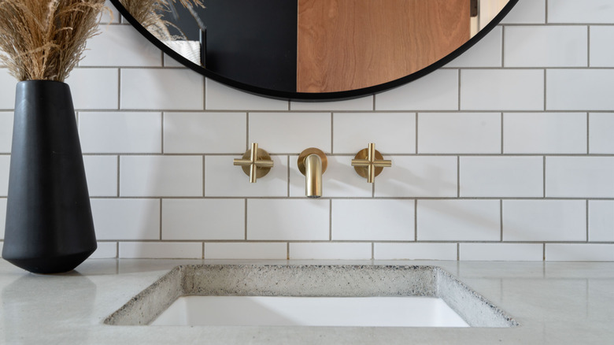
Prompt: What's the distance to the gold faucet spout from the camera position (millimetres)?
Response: Around 828 mm

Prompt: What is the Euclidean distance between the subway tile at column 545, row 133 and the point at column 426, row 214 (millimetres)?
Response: Around 265 mm

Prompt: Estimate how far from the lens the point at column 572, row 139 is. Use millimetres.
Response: Around 944 mm

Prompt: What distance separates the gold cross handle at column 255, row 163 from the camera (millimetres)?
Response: Around 878 mm

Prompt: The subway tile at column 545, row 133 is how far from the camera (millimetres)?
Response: Around 943 mm

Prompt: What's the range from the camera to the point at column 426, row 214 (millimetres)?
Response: Around 940 mm

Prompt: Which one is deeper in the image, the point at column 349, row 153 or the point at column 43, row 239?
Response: The point at column 349, row 153

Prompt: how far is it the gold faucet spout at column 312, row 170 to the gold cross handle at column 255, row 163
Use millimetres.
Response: Around 111 mm

